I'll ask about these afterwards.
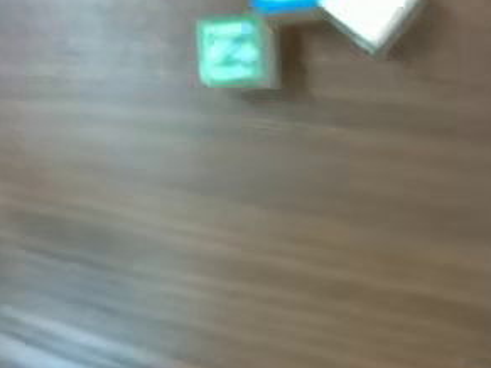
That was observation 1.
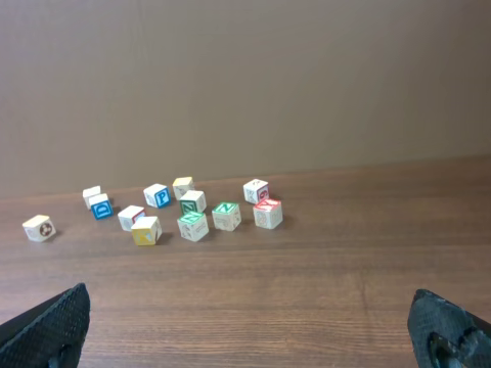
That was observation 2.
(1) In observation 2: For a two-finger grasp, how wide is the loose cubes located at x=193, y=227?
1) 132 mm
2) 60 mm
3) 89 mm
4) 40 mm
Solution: 4)
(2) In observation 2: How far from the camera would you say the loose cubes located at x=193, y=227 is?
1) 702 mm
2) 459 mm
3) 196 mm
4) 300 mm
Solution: 2)
